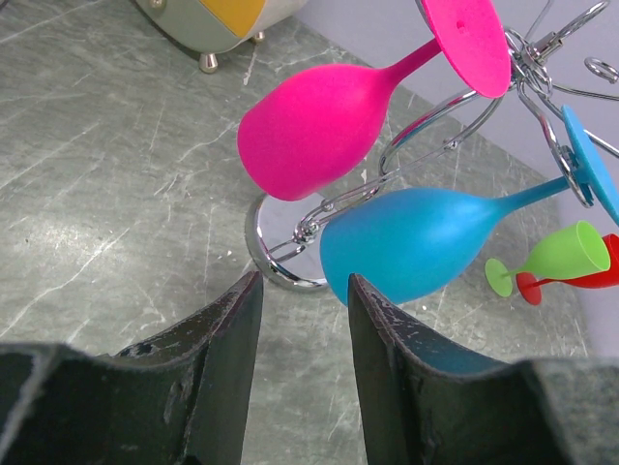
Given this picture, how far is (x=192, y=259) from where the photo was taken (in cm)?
41.4

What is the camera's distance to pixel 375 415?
0.320 feet

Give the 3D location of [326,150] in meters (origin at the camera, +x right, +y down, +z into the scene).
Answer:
(0.012, -0.055, 0.246)

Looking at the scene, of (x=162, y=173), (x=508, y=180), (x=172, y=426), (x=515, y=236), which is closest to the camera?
(x=172, y=426)

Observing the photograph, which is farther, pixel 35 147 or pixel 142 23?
pixel 142 23

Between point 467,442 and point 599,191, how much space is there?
0.169 metres

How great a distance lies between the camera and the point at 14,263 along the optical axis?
329 millimetres

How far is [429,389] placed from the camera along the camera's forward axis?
5.8 centimetres

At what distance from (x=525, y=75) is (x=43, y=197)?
0.421 m

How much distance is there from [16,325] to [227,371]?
31.8cm

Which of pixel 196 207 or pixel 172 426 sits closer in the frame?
pixel 172 426

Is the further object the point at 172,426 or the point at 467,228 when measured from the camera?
the point at 467,228

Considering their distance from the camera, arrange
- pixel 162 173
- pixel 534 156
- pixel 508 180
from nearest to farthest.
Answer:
pixel 162 173 → pixel 508 180 → pixel 534 156

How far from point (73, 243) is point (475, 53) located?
0.367 m

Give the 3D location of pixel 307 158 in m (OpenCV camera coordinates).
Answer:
(-0.001, -0.051, 0.253)

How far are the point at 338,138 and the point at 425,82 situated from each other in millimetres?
643

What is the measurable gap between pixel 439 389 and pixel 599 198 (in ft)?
0.542

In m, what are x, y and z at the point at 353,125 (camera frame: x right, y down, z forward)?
(0.028, -0.068, 0.236)

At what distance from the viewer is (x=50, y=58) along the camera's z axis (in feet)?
1.376

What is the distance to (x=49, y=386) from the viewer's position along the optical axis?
35 mm

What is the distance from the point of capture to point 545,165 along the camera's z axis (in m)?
0.956

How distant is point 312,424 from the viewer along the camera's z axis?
0.410 meters

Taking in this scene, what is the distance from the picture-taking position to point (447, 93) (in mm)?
800
